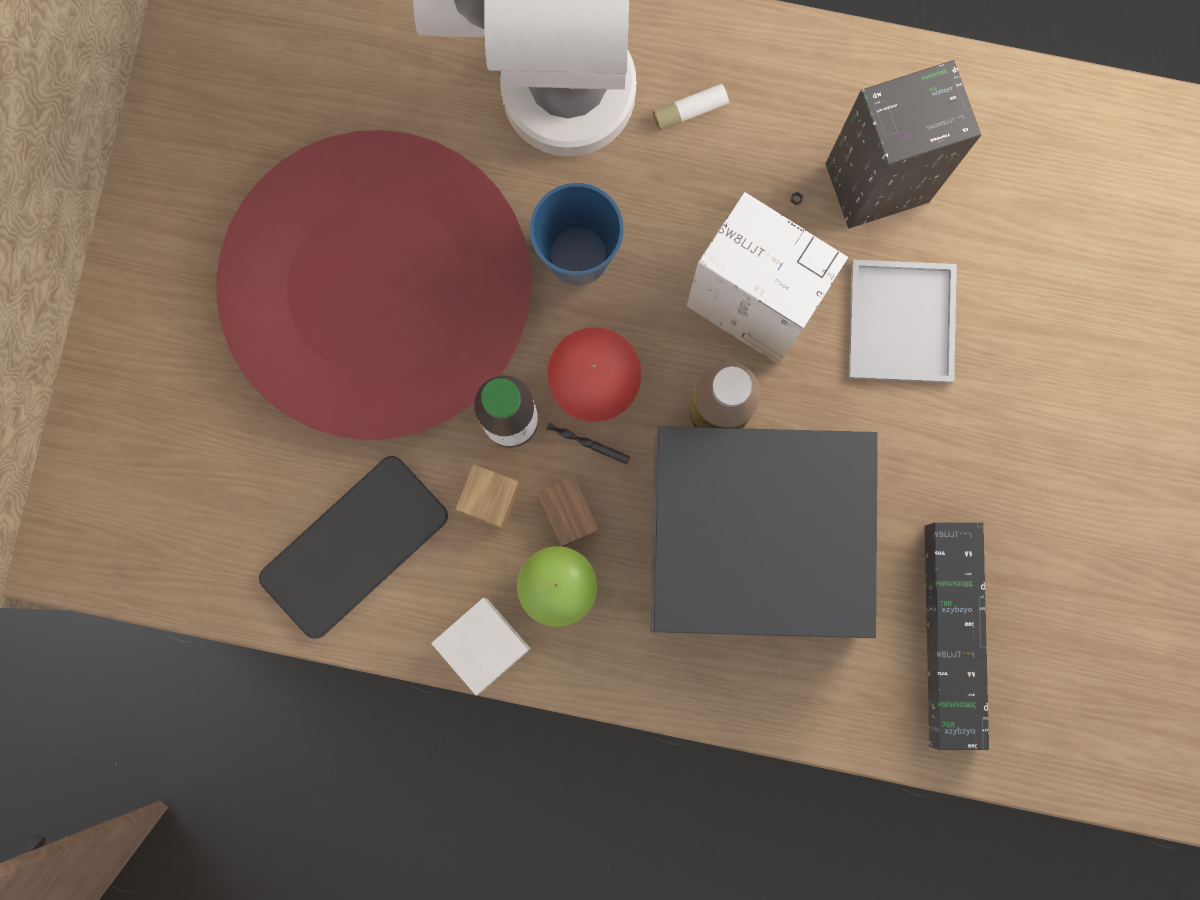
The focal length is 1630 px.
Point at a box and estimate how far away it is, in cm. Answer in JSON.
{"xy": [901, 143], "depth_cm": 122.6}
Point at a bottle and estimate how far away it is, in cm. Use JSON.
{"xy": [506, 411], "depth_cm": 126.3}
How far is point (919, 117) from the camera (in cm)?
122.9
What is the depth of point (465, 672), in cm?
132.6
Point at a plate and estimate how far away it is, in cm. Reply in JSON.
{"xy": [373, 284], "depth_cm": 141.3}
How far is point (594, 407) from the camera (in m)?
1.34
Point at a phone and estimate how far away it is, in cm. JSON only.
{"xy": [353, 547], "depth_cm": 138.4}
